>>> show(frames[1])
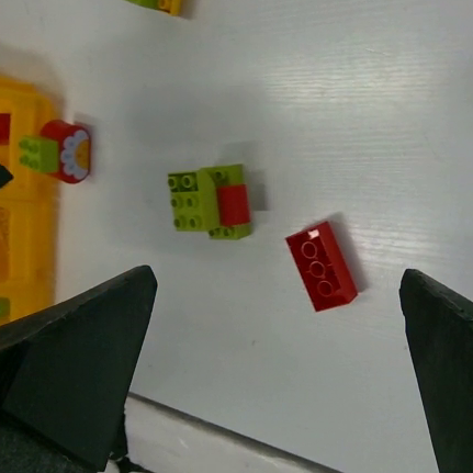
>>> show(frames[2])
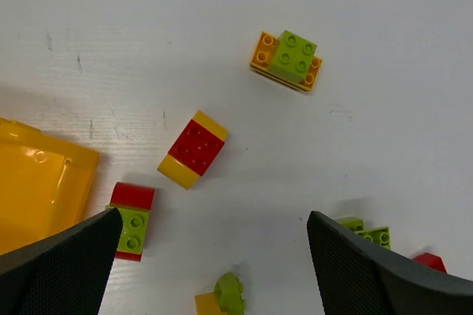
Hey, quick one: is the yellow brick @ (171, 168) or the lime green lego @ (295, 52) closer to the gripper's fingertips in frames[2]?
yellow brick
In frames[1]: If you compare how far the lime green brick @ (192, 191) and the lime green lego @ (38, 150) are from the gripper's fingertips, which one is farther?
lime green lego
